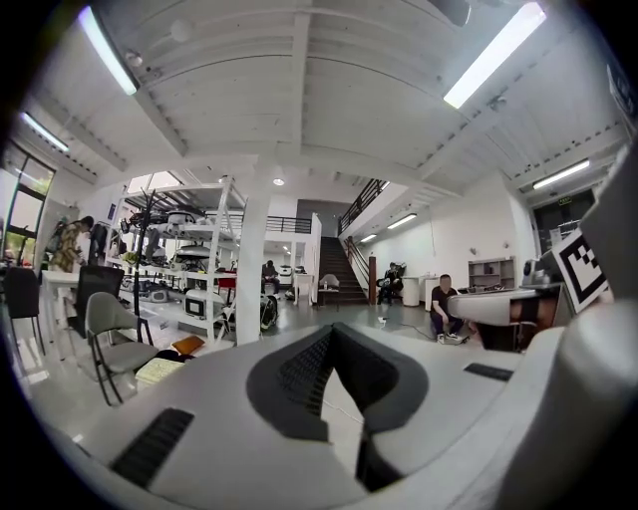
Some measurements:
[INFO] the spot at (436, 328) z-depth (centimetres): 182
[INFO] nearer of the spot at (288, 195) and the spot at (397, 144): spot at (397, 144)
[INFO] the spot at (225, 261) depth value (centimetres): 777
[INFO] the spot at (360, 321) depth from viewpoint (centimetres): 229
